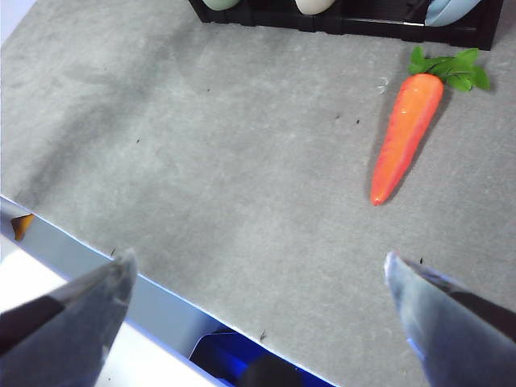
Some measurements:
Sideways distance, fingertips to the carrot located at column 420, row 94? No need to be exact.
With respect to the gripper tips, the lateral displacement of the carrot located at column 420, row 94 is 15 centimetres to the right.
Would the carrot located at column 420, row 94 remain out ahead of the end effector after it moves 50 centimetres forward? Answer yes or no.
No.
